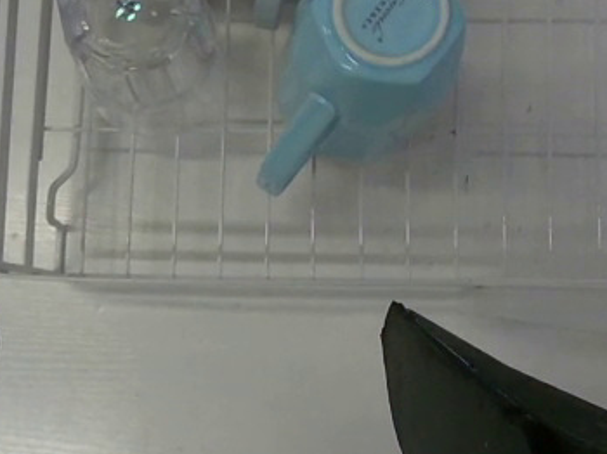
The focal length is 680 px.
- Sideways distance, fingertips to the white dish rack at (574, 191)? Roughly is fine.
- 23cm to the right
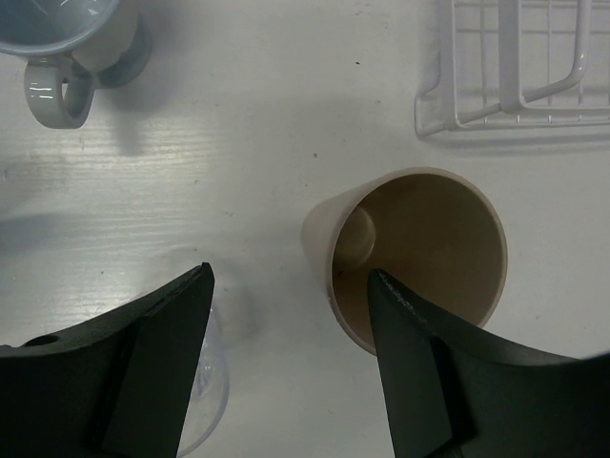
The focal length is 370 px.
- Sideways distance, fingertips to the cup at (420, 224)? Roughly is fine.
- 7cm to the right
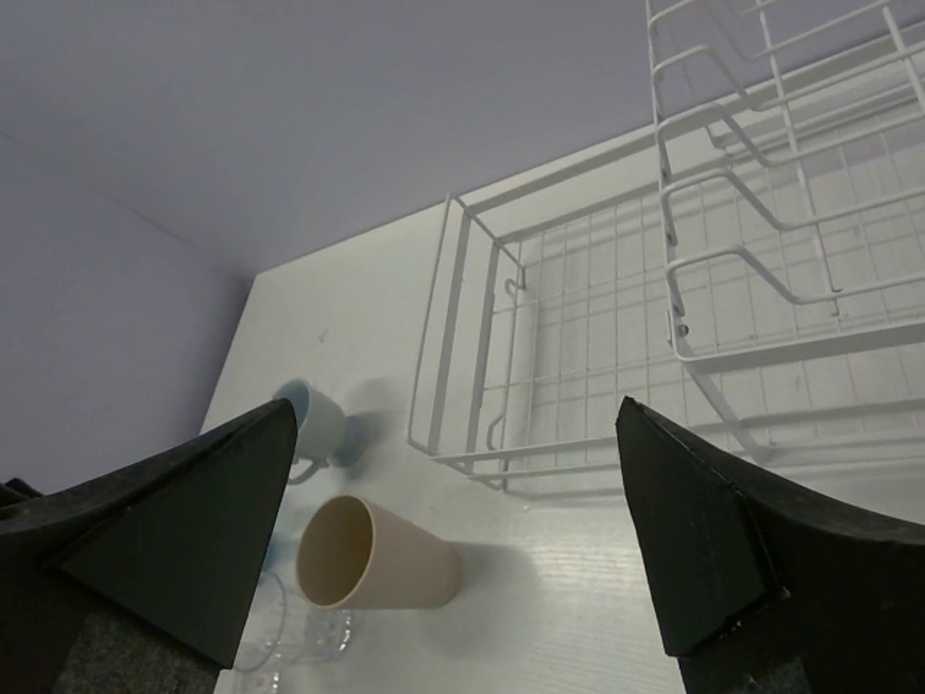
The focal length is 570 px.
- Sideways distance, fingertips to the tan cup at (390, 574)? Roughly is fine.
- 6cm to the left
